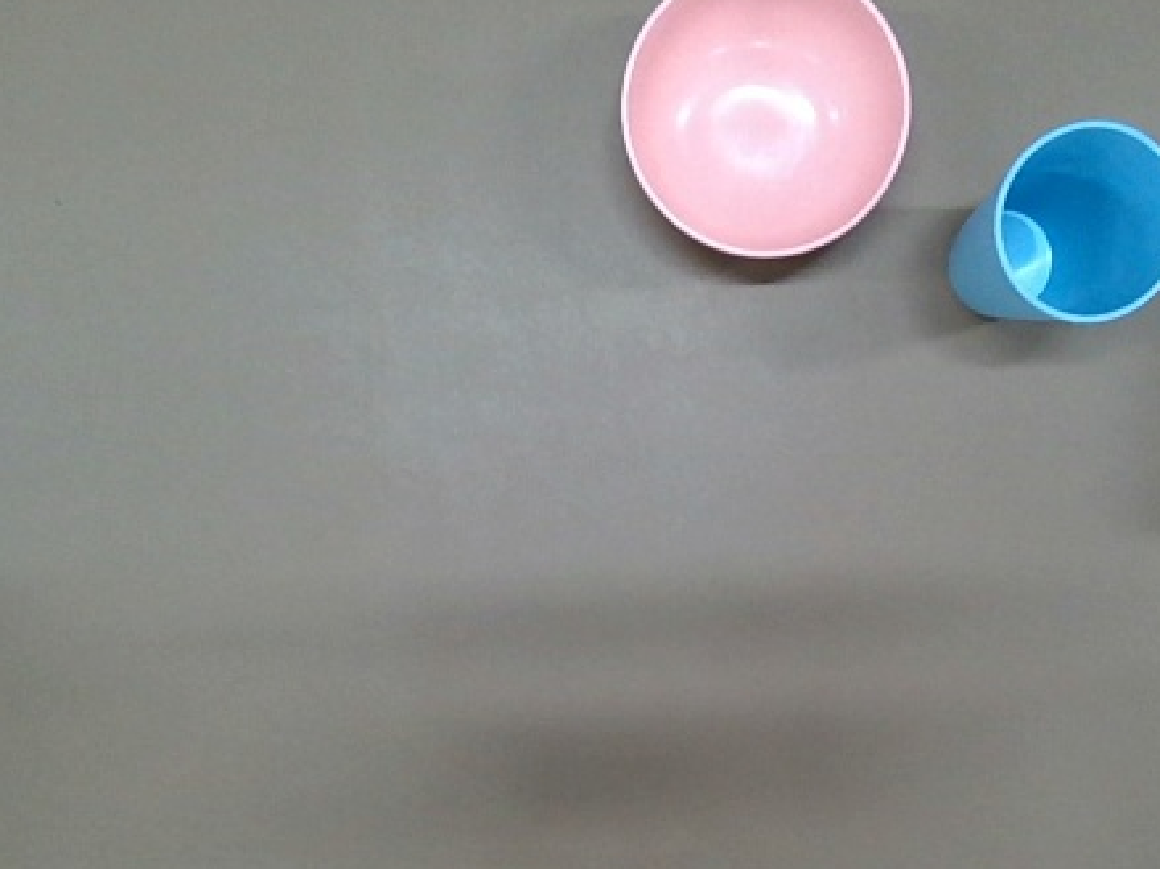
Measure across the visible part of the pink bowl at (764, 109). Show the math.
Real size ≈ 13.5 cm
Edge pixels: (622, 108), (910, 108)
Size in pixels = 910 - 622 = 288 px
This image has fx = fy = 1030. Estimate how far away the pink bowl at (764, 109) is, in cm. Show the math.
Depth = focal length * real size / size in pixels = 1030 * 13.5 / 288 = 48.3 cm
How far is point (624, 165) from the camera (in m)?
0.528
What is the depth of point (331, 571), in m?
0.552
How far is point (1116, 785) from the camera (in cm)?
57.1
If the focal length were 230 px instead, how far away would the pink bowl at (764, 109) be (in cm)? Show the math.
Depth = focal length * real size / size in pixels = 230 * 13.5 / 288 = 10.8 cm
